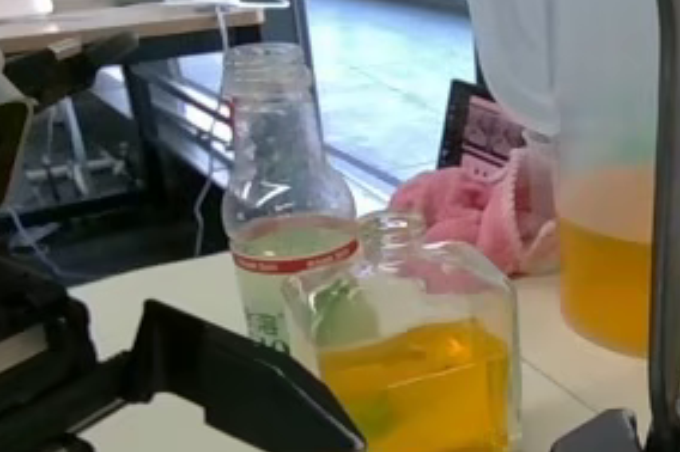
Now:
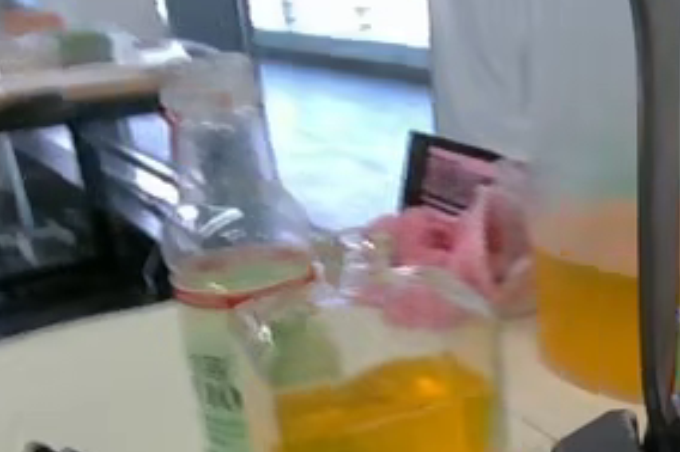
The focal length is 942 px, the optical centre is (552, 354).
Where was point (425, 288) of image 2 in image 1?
[454, 264]
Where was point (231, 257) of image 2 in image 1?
[282, 224]
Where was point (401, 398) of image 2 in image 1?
[431, 356]
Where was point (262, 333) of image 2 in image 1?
[309, 299]
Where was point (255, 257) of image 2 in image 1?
[303, 224]
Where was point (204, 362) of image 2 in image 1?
[258, 319]
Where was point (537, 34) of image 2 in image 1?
[564, 16]
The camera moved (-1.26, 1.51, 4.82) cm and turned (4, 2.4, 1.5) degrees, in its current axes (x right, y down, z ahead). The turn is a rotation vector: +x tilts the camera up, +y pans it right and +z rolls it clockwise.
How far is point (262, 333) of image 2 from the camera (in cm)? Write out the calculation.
Same point in image 1: (309, 299)
Lens distortion: small
Corrected for the turn = (309, 299) rotated by (-4, -2.4, -1.5) degrees = (266, 372)
Shift in y = 372 − 333 = 39 px
Pixels from centre = 372 − 354 = 18 px
Depth = (focal length × move down − pixels from centre × move ahead) / shift = (942 × 1.51 − 18 × 4.82) / 39 = (1422.42 − 86.76) / 39 = 1335.66 / 39 = 34.2 cm
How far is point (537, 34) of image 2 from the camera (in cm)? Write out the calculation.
Same point in image 1: (564, 16)
Lens distortion: small
Corrected for the turn = (564, 16) rotated by (-4, -2.4, -1.5) degrees = (517, 89)
Shift in y = 89 − 34 = 55 px
Pixels from centre = 89 − 354 = -265 px
Depth = (focal length × move down − pixels from centre × move ahead) / shift = (942 × 1.51 − (-265) × 4.82) / 55 = (1422.42 − (-1277.3)) / 55 = 2699.72 / 55 = 49.1 cm
